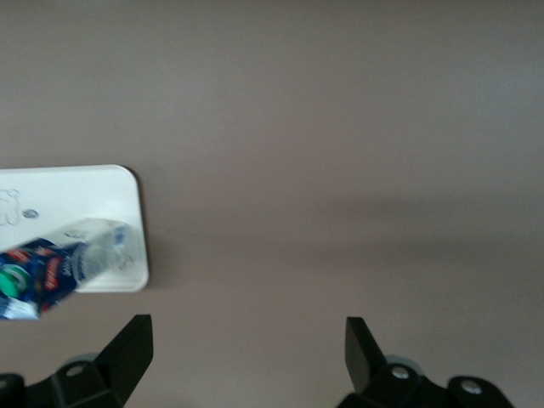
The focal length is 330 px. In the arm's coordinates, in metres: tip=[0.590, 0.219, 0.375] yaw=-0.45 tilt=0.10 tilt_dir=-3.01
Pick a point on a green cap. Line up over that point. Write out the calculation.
Green cap: at (14, 276)
Spot straight below the gripper: (284, 202)
Offset right in the image: about -0.295 m
Offset up in the image: about -0.051 m
Image right, in the arm's axes = (cos(yaw), sin(yaw)) = (cos(-0.45), sin(-0.45)) = (0.900, -0.435)
Image up, in the arm's axes = (-sin(yaw), cos(yaw)) = (0.435, 0.900)
Move = offset right * image right + offset up * image up = -0.295 * (0.900, -0.435) + (-0.051) * (0.435, 0.900) = (-0.288, 0.082) m
Goal = tip + move = (0.590, 0.219) + (-0.288, 0.082) = (0.302, 0.301) m
Length of the move = sqrt((-0.288)^2 + 0.082^2) = 0.299 m
Lined up before moving (within 0.02 m)? 0.299 >= 0.02, so no
